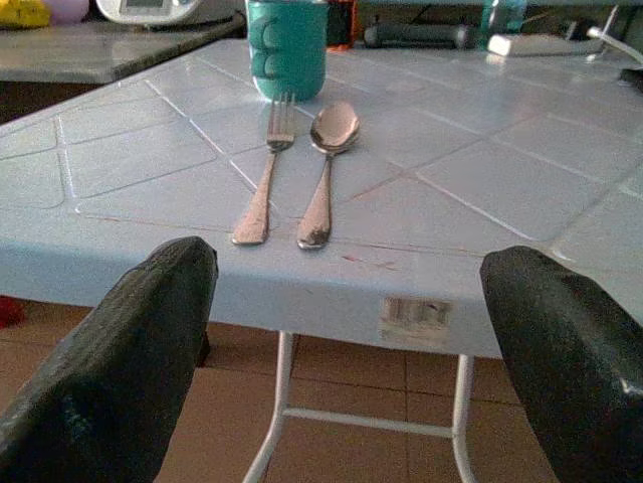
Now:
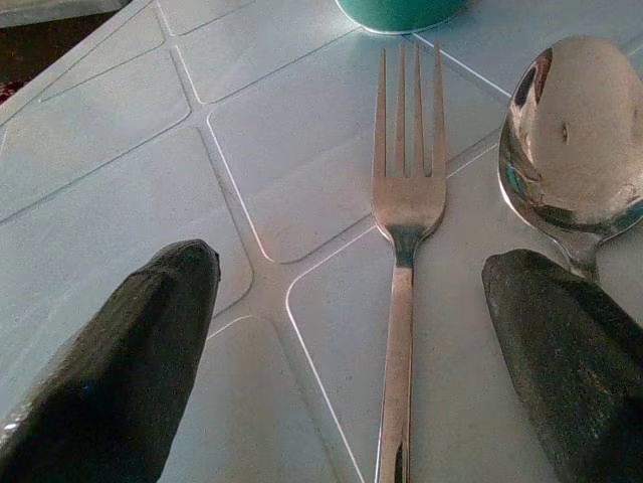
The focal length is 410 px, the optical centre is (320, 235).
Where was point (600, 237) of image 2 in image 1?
[338, 146]
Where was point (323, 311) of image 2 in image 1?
[245, 162]
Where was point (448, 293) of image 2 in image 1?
[289, 159]
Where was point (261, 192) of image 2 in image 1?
[220, 139]
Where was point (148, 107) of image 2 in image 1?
[156, 115]
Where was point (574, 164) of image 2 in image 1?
[333, 128]
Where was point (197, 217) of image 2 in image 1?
[190, 143]
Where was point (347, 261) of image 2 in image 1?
[254, 153]
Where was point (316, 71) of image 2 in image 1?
[245, 111]
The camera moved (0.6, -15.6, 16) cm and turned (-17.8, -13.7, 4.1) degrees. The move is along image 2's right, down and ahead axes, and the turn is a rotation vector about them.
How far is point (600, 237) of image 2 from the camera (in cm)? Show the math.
Match in image 1: (338, 146)
Lens distortion: small
Corrected for the turn = (338, 146) rotated by (17.8, 13.7, -4.1) degrees = (436, -15)
Disparity in y = -15 − 237 = -252 px
Pixels from centre = -15 − 235 = -250 px
Depth = (focal length × move down − pixels from centre × move ahead) ÷ disparity = (410 × (-15.6) − (-250) × 16) ÷ (-252) = (-6396 − (-4000)) ÷ (-252) = -2396 ÷ (-252) = 9.5 cm
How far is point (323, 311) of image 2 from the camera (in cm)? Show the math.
Match in image 1: (245, 162)
Lens distortion: small
Corrected for the turn = (245, 162) rotated by (17.8, 13.7, -4.1) degrees = (331, 23)
Disparity in y = 23 − 311 = -288 px
Pixels from centre = 23 − 235 = -212 px
Depth = (focal length × move down − pixels from centre × move ahead) ÷ disparity = (410 × (-15.6) − (-212) × 16) ÷ (-288) = (-6396 − (-3392)) ÷ (-288) = -3004 ÷ (-288) = 10.4 cm
